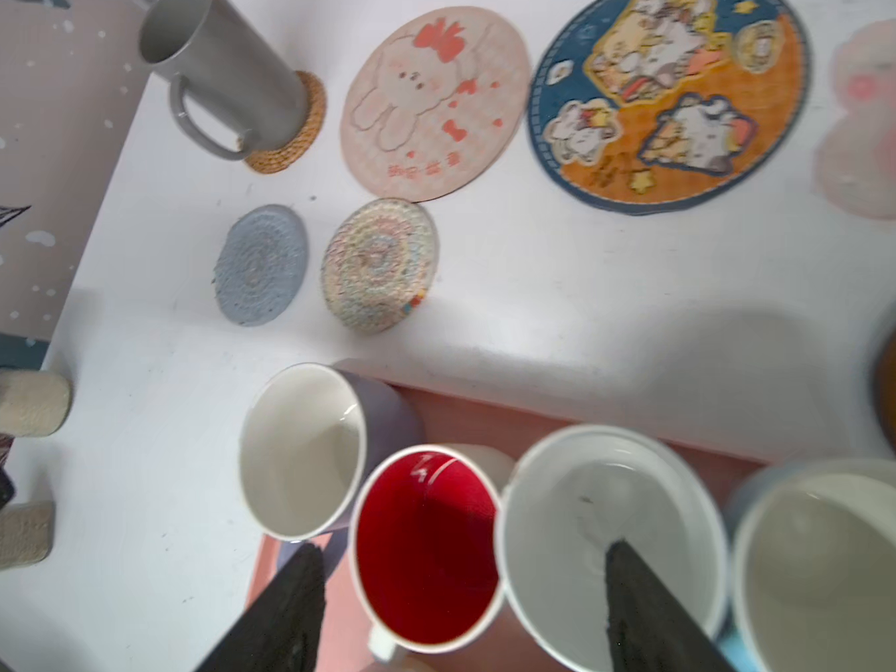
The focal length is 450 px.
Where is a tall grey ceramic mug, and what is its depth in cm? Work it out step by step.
Pixel: (202, 47)
Opposite edges: (172, 116), (259, 35)
Apparent span = sqrt((259 - 172)^2 + (116 - 35)^2) = 119 px
Real span ≈ 9.4 cm
Depth = focal length * real span / apparent span = 450 * 9.4 / 119 = 35.5 cm
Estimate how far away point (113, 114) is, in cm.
60.0
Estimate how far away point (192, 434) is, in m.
0.396
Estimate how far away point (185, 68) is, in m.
0.341
